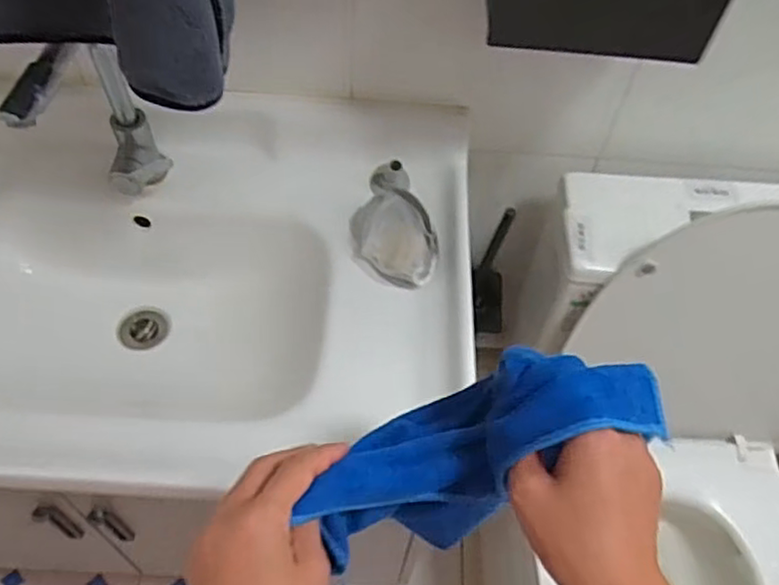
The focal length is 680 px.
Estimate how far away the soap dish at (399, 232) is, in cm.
78.2
